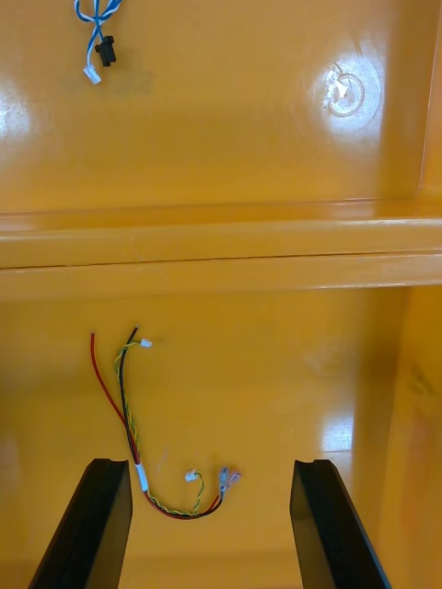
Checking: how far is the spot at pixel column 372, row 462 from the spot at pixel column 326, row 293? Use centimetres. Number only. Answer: 13.8
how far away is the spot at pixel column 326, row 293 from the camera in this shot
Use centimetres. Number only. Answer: 22.7
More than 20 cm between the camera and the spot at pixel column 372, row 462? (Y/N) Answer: Y
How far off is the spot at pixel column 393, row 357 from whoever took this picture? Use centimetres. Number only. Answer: 24.1
